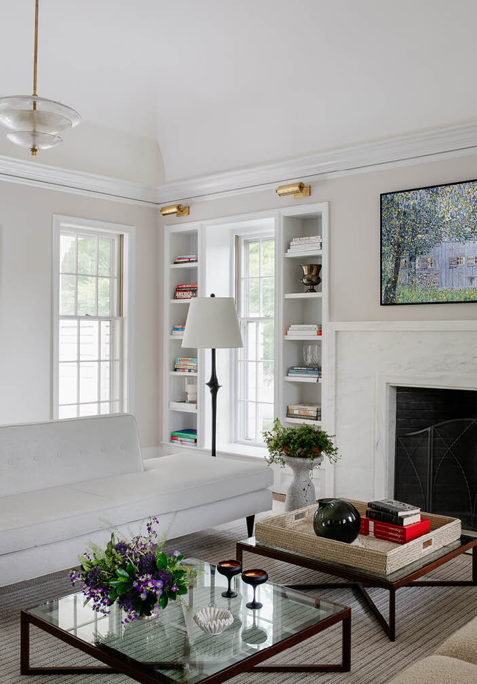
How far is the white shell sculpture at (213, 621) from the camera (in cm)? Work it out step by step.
Edge pixels: (193, 619), (233, 619)
Real size ≈ 13.7 cm
Size in the image = 233 − 193 = 40 px
Focal length ≈ 650 px
Distance = focal length × real size / size in the image = 650 × 13.7 / 40 = 222.6 cm
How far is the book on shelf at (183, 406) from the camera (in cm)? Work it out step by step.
Edge pixels: (169, 405), (197, 408)
Real size ≈ 26.9 cm
Size in the image = √((197 − 169)² + (408 − 405)²) = 28 px
Distance = focal length × real size / size in the image = 650 × 26.9 / 28 = 624.5 cm
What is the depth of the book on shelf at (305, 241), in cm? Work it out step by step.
Edge pixels: (290, 242), (321, 239)
Real size ≈ 25.5 cm
Size in the image = √((321 − 290)² + (242 − 239)²) = 31 px
Distance = focal length × real size / size in the image = 650 × 25.5 / 31 = 534.7 cm
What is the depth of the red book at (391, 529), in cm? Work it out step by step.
Edge pixels: (360, 529), (430, 531)
Real size ≈ 33.7 cm
Size in the image = √((430 − 360)² + (531 − 529)²) = 70 px
Distance = focal length × real size / size in the image = 650 × 33.7 / 70 = 312.9 cm
